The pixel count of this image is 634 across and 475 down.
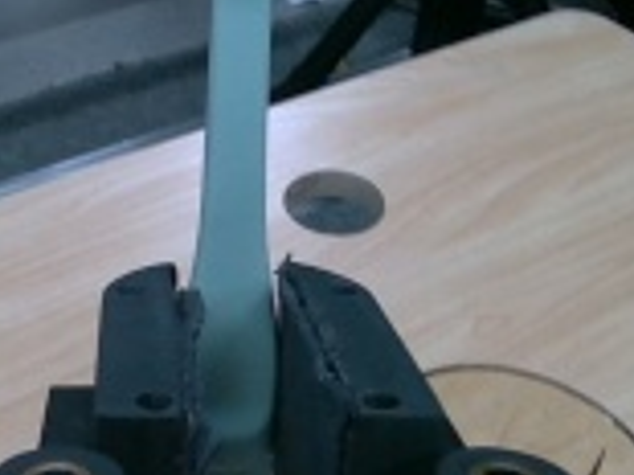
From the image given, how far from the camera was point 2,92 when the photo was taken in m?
1.578

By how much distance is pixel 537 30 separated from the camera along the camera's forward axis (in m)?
0.593

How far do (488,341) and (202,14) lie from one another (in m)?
1.544

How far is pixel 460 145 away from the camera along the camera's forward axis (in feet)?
1.637

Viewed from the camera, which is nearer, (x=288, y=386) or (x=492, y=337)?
(x=288, y=386)

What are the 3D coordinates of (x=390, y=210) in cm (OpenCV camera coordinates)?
(3.4, -1.3, 45.6)

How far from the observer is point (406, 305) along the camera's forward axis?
16.15 inches

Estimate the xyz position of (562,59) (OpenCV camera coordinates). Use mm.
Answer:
(140, -104, 568)

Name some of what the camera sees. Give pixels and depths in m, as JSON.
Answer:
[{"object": "toothbrush", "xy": [227, 169], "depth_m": 0.099}]

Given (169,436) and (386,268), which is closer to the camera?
(169,436)

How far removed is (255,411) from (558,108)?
45.7cm

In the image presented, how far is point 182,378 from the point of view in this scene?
8.3cm

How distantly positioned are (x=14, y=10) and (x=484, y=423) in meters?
1.769

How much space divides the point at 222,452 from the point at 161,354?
0.023 metres

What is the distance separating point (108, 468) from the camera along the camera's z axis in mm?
70

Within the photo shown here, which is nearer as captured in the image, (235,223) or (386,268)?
(235,223)

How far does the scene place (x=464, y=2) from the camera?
1558 mm

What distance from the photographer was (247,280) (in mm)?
101
